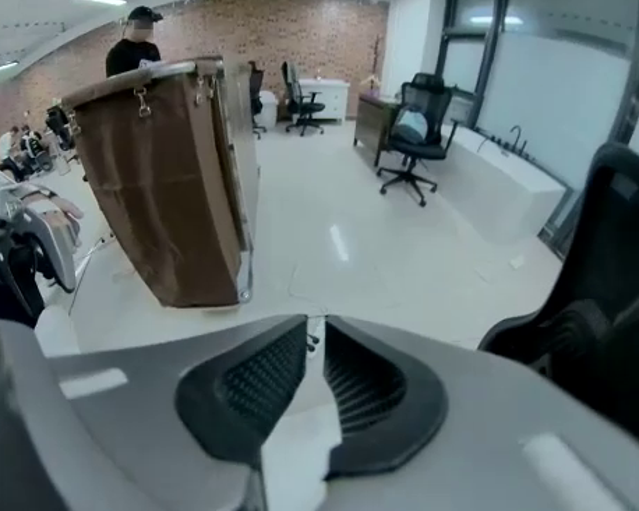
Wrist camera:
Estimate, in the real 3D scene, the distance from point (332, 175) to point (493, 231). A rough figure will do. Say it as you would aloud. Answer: one hundred fifty-nine centimetres
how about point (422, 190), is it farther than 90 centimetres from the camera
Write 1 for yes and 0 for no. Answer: 1
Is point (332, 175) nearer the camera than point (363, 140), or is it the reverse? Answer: point (332, 175)
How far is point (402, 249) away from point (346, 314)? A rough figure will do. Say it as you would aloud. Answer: sixty-four centimetres
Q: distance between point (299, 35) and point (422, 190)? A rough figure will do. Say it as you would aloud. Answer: three hundred forty-two centimetres
